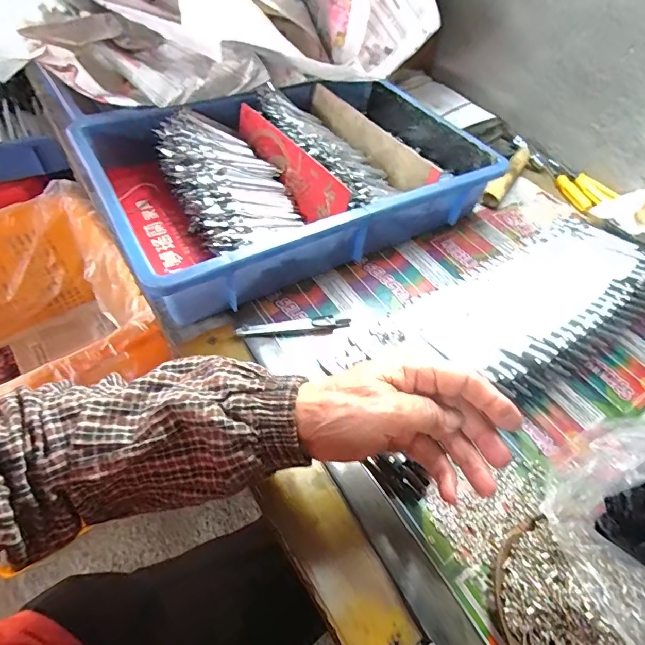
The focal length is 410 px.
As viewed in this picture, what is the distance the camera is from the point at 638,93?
1.710ft

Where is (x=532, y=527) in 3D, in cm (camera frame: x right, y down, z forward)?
(15.0, 14.6, 29.4)

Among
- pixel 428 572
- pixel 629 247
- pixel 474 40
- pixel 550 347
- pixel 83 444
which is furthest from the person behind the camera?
pixel 474 40

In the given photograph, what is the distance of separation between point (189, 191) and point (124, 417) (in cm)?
28.2

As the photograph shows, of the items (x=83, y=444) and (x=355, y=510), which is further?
(x=355, y=510)

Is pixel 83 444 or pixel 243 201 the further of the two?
pixel 243 201

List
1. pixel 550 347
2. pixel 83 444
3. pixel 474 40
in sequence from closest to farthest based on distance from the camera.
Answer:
pixel 83 444 < pixel 550 347 < pixel 474 40

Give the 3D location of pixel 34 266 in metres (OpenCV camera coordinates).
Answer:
(-0.504, -0.098, 0.722)

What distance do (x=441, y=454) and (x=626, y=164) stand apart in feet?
1.778

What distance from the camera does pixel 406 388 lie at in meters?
0.253

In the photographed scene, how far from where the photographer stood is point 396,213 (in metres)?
0.430

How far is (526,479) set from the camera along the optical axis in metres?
0.331

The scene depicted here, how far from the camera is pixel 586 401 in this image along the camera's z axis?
38.3 cm

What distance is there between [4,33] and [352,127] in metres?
0.725

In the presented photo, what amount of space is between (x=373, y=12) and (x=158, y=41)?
0.265 m

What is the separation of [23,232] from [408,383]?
70.6cm

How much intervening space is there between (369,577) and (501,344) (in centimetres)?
21.9

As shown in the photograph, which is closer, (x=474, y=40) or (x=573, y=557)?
(x=573, y=557)

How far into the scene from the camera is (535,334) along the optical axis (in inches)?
14.86

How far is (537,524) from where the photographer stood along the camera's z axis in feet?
0.970

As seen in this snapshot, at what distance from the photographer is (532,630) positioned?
0.257m

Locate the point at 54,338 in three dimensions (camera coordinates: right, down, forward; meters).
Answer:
(-0.544, 0.033, 0.838)

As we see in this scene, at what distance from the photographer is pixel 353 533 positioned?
0.298m
